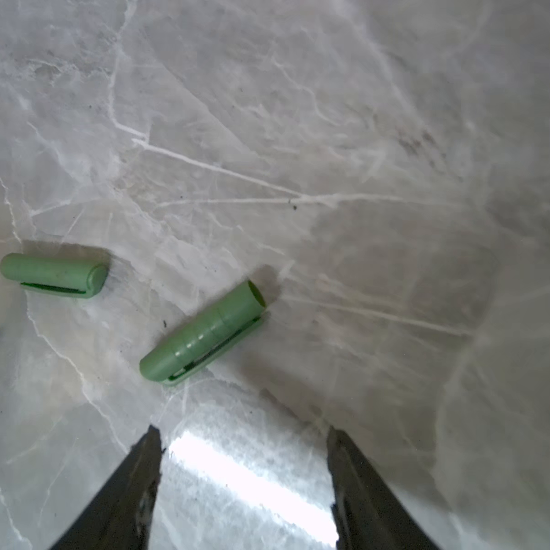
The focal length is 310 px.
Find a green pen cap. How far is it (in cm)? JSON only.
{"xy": [230, 319], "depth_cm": 11.7}
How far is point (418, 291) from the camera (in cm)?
10.5
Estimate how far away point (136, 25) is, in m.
0.147
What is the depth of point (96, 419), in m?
0.147
